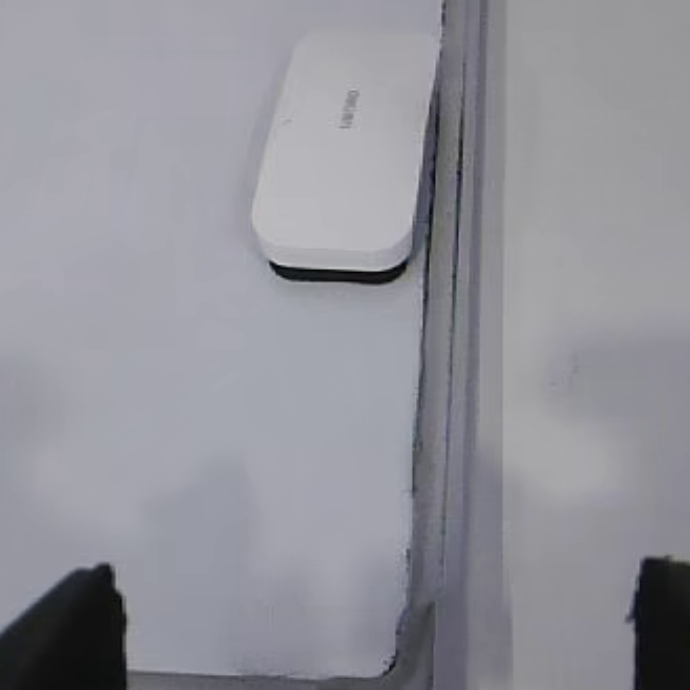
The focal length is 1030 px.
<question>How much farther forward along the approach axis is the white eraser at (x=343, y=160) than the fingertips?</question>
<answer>29.8 centimetres</answer>
